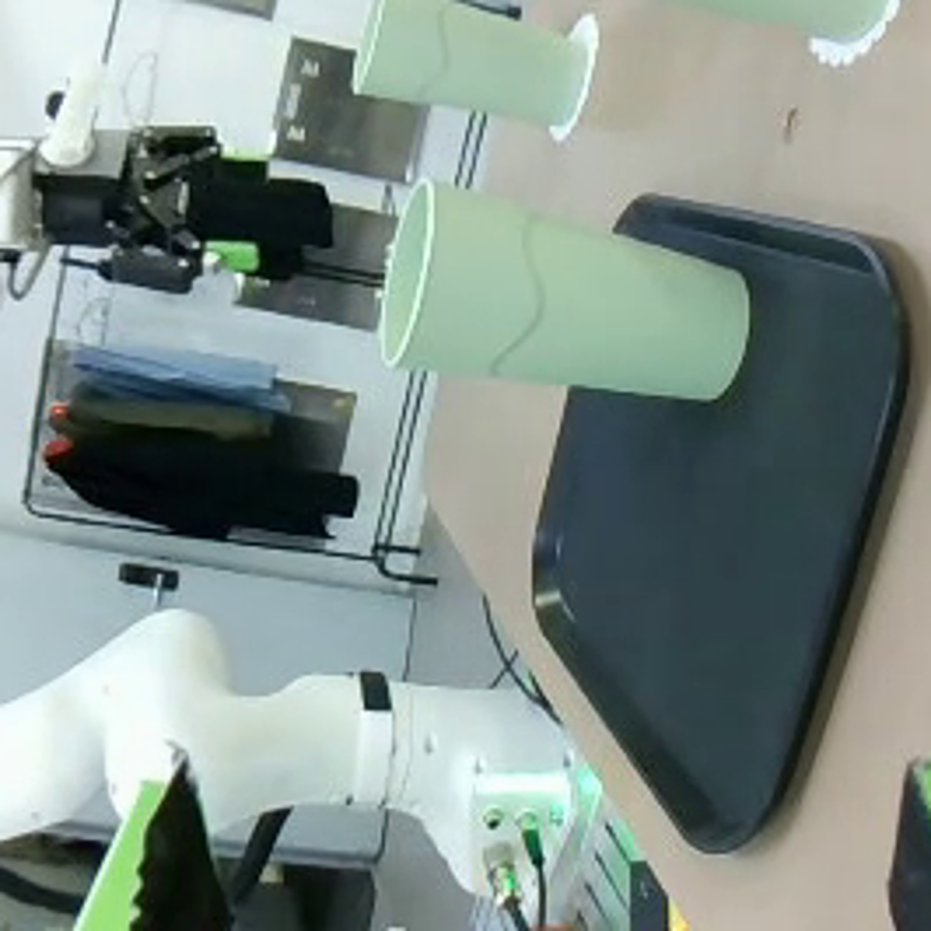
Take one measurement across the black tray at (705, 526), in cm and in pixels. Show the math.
True size: about 26.5 cm
Opposite edges: (635, 764), (787, 222)
Size in the image = sqrt((787 - 635)^2 + (764 - 222)^2) = 563 px
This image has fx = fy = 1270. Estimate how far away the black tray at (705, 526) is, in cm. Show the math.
Distance from the camera = focal length * true size / size in the image = 1270 * 26.5 / 563 = 59.8 cm
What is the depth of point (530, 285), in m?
0.537
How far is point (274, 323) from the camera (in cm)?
426.4
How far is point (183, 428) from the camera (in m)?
4.095
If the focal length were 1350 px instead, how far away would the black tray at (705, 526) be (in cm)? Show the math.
Distance from the camera = focal length * true size / size in the image = 1350 * 26.5 / 563 = 63.5 cm
